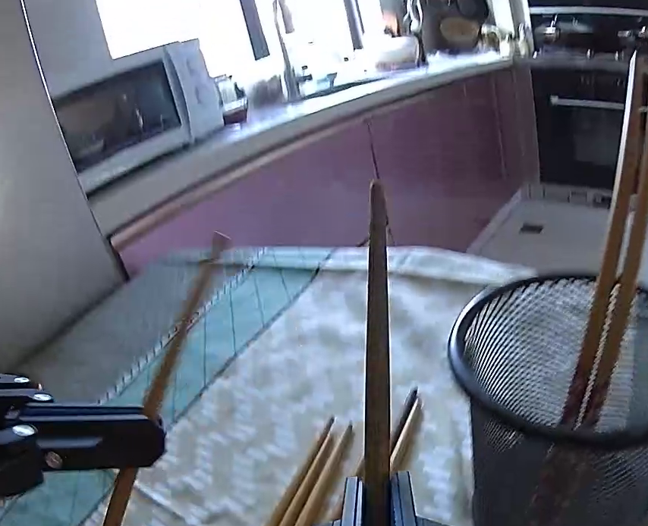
<question>Need depth of the spot at pixel (436, 227) from the camera. Use centimetres.</question>
<answer>150.5</answer>
<question>For this image, determine the depth of the spot at pixel (460, 395). Use centimetres.</question>
<answer>24.5</answer>
<question>the depth at the spot at pixel (539, 425) (centimetres)?</question>
<answer>10.3</answer>
<question>Assess if the spot at pixel (568, 158) is at a larger distance from the camera than the spot at pixel (435, 31). Return a boolean.</question>
<answer>false</answer>
<question>Is the spot at pixel (52, 330) less than 30 cm from the camera? Return a boolean.</question>
<answer>false</answer>
<question>In this picture, how far from the camera is the spot at pixel (430, 371) (centimetres)?</question>
<answer>26.9</answer>
